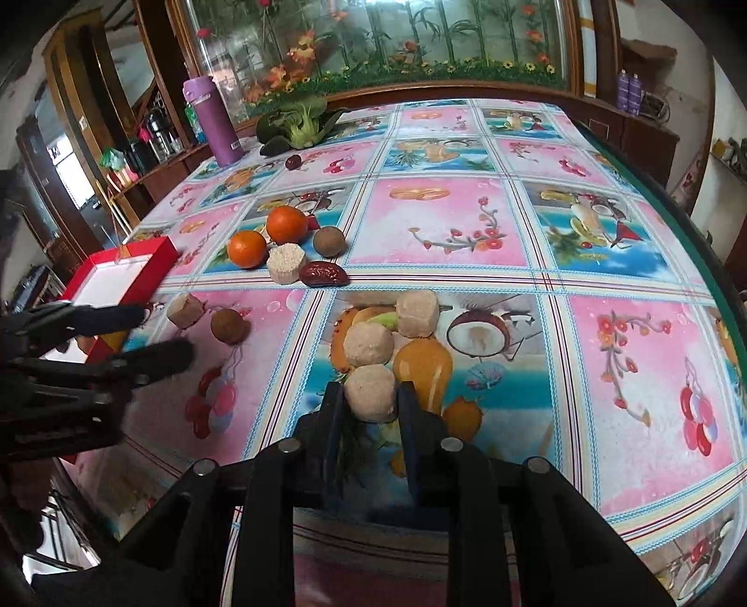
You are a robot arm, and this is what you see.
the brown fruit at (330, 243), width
2.2 cm
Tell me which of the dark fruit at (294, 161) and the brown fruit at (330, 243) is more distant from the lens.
The dark fruit
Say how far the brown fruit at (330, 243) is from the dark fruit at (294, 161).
23.5 cm
